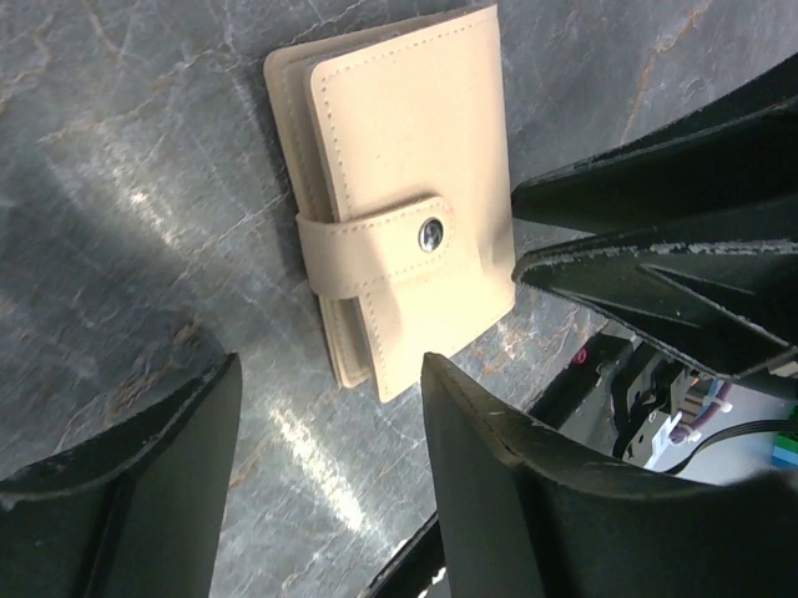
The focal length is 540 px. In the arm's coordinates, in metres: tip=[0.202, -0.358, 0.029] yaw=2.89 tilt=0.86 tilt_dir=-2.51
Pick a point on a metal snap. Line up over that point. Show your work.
Metal snap: pixel (429, 237)
Going straight down, the gripper lands at: (293, 349)
Error right in the image ≈ 0.032 m
Error up in the image ≈ 0.034 m
Image right, in the arm's axes = (cos(yaw), sin(yaw)) = (cos(2.89), sin(2.89)) = (-0.969, 0.249)
Image up, in the arm's axes = (-sin(yaw), cos(yaw)) = (-0.249, -0.969)
Move = error right · image right + error up · image up = 0.032 · (-0.969, 0.249) + 0.034 · (-0.249, -0.969) = (-0.039, -0.025) m
New position = tip + move = (0.202, -0.358) + (-0.039, -0.025) = (0.163, -0.383) m
Length of the move = √((-0.039)² + (-0.025)²) = 0.046 m
Lined up already (within 0.02 m)? 0.046 ≥ 0.02, so no
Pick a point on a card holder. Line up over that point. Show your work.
Card holder: pixel (385, 92)
Going straight down, the gripper lands at: (293, 349)
Error right in the image ≈ 0.015 m
Error up in the image ≈ 0.072 m
Image right, in the arm's axes = (cos(yaw), sin(yaw)) = (cos(2.89), sin(2.89)) = (-0.969, 0.249)
Image up, in the arm's axes = (-sin(yaw), cos(yaw)) = (-0.249, -0.969)
Move = error right · image right + error up · image up = 0.015 · (-0.969, 0.249) + 0.072 · (-0.249, -0.969) = (-0.032, -0.066) m
New position = tip + move = (0.202, -0.358) + (-0.032, -0.066) = (0.170, -0.424) m
Length of the move = √((-0.032)² + (-0.066)²) = 0.073 m
Lined up already (within 0.02 m)? 0.073 ≥ 0.02, so no
